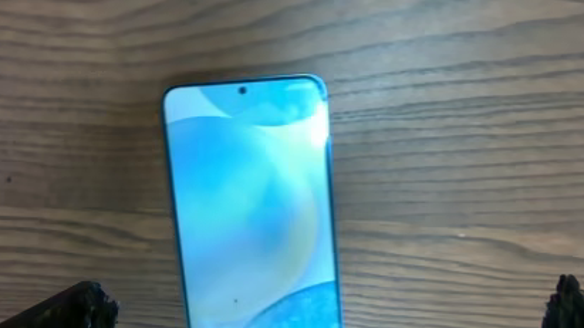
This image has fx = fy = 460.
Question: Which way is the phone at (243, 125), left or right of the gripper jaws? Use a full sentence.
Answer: With respect to the fingers, the phone at (243, 125) is located on the left.

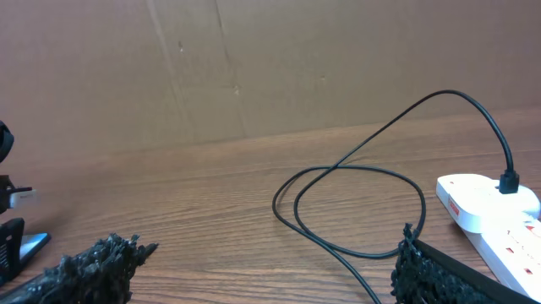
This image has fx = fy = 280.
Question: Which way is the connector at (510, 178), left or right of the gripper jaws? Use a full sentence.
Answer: With respect to the fingers, the connector at (510, 178) is located on the right.

